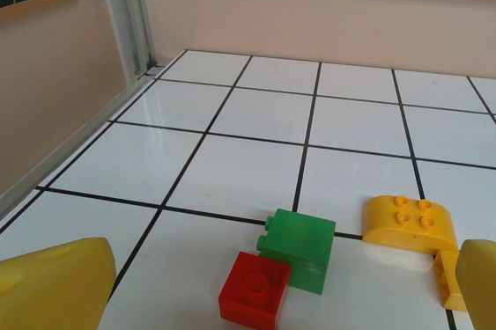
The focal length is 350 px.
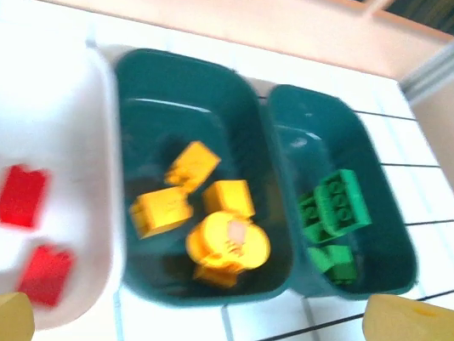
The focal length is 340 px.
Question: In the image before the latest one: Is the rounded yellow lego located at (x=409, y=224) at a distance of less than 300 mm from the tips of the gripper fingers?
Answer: Yes

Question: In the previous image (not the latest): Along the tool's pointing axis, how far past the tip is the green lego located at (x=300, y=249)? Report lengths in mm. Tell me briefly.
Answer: Approx. 80 mm.

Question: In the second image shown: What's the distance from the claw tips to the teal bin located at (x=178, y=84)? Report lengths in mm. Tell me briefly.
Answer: About 310 mm.

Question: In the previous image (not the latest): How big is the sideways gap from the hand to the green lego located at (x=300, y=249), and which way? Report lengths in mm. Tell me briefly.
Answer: Best guess: 9 mm right.

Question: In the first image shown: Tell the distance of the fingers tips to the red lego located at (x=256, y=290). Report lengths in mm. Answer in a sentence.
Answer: The red lego located at (x=256, y=290) is 109 mm away.

